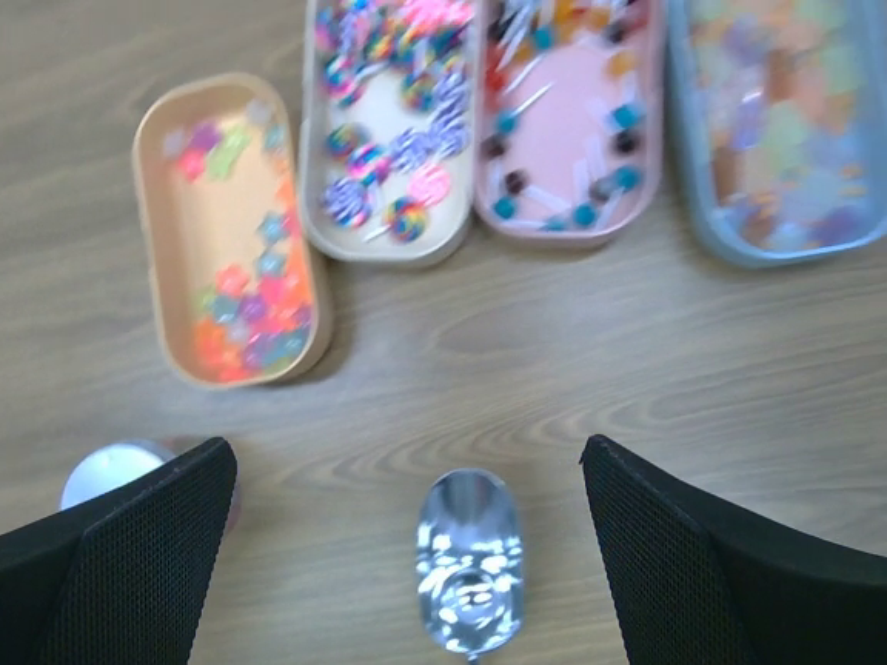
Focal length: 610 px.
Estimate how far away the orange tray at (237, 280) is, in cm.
38.3
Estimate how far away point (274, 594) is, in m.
0.401
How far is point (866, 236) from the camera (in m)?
0.315
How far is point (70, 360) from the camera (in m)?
0.429
